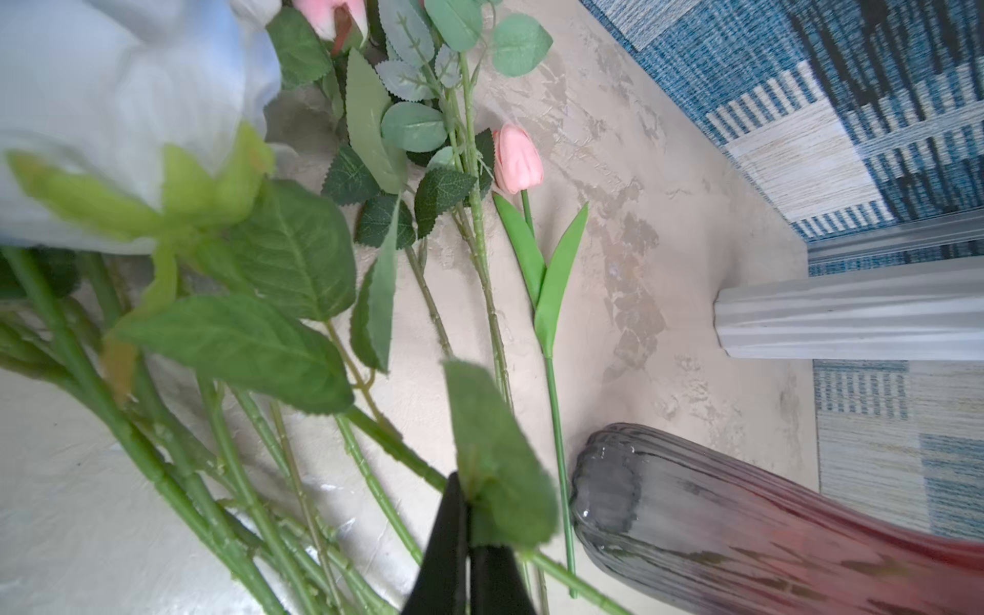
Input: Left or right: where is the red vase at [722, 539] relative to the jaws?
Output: That's right.
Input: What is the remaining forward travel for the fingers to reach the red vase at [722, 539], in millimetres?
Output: About 49 mm, forward only.
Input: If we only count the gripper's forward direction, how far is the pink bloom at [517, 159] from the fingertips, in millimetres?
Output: 185 mm from the fingertips.
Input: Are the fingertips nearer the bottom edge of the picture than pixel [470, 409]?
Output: Yes.
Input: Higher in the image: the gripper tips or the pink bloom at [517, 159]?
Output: The pink bloom at [517, 159] is higher in the image.
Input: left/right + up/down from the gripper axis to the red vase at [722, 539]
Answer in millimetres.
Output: Shift 134 mm to the right and 105 mm down.
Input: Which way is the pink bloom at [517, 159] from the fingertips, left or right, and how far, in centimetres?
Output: Approximately 2.8 cm to the right.
